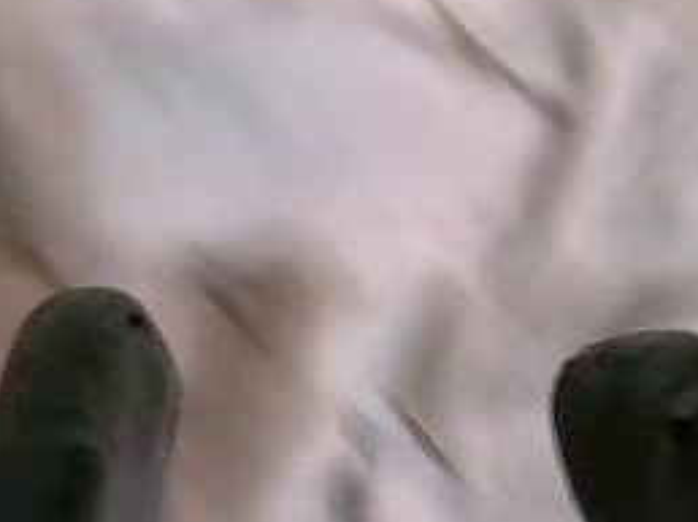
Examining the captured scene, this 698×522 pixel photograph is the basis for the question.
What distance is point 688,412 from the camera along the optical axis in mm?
81

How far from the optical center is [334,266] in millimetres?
174

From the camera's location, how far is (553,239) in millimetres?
188

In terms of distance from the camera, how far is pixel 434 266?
18.1cm

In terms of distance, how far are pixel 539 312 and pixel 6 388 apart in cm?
11.5

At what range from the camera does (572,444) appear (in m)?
0.103

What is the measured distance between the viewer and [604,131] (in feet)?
0.642

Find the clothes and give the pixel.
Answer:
(455, 109)

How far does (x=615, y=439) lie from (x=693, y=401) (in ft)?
0.037

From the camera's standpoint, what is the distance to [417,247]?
181 mm

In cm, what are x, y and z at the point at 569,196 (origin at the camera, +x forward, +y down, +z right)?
(19.1, -1.1, 3.8)

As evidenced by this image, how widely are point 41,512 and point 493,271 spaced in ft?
0.416

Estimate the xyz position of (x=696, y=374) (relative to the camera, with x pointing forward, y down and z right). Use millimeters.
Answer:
(87, 9, 27)

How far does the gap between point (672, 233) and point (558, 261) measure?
2.3cm

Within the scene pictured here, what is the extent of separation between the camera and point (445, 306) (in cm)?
17.8
